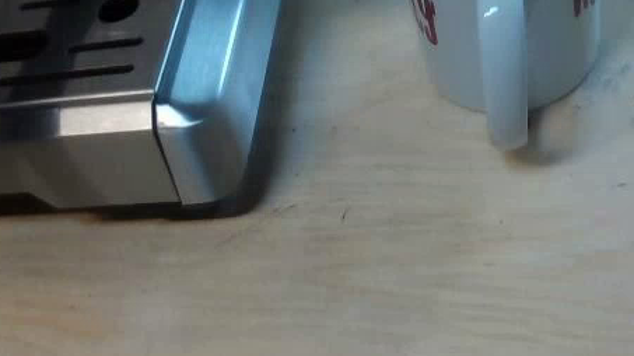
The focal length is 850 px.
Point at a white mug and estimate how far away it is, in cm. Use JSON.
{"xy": [507, 27], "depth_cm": 29.9}
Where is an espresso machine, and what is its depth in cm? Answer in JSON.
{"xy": [192, 90], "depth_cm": 33.6}
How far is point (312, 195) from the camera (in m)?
0.37
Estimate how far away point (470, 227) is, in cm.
34.7
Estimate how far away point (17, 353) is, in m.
0.35
